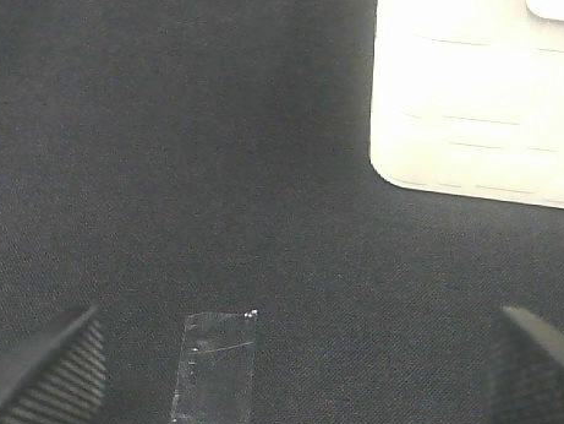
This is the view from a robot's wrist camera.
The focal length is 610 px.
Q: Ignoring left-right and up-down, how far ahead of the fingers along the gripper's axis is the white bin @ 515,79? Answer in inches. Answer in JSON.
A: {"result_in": 9.4}
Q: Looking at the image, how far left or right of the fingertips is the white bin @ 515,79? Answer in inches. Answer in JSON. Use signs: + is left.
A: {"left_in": -5.0}
